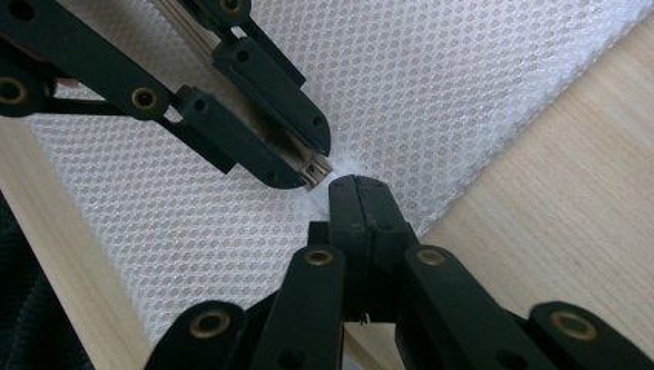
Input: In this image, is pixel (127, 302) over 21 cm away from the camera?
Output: no
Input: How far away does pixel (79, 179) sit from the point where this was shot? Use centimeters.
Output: 13.2 cm
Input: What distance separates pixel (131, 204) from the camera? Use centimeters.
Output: 12.7 cm
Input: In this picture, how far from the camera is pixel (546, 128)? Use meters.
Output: 0.109 m
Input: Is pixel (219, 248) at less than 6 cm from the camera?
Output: no
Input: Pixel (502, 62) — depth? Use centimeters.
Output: 11.2 cm
